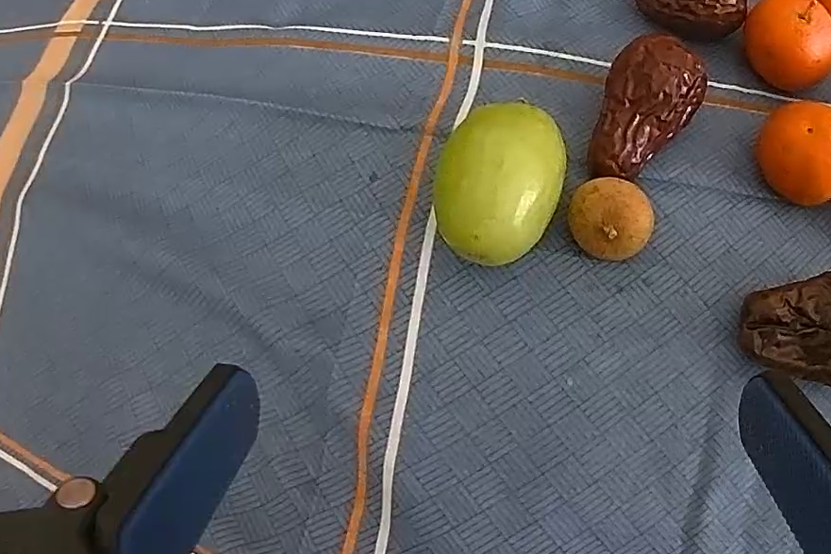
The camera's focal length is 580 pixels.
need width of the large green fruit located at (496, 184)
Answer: 3.6cm
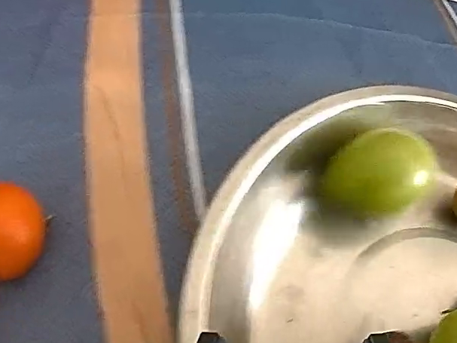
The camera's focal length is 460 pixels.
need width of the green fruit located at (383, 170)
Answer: 3.9cm
